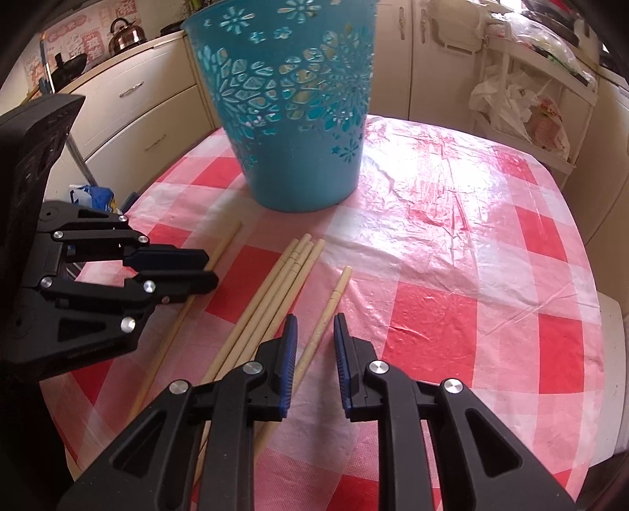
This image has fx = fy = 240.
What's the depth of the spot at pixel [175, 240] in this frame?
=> About 184 mm
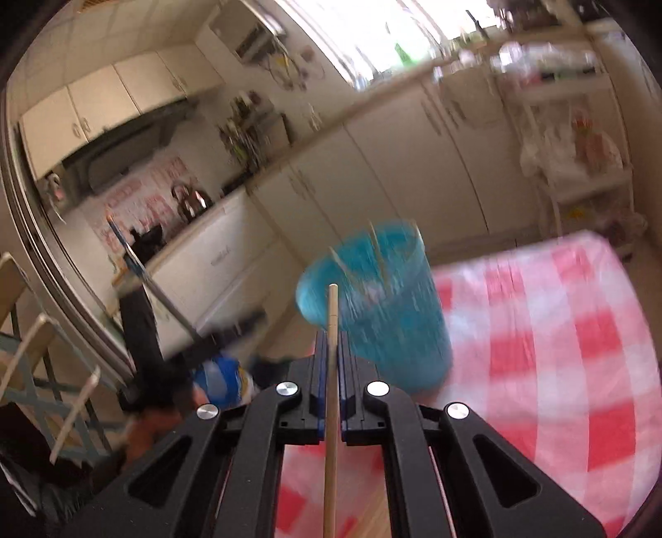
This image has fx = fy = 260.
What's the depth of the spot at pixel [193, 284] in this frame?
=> About 1118 mm
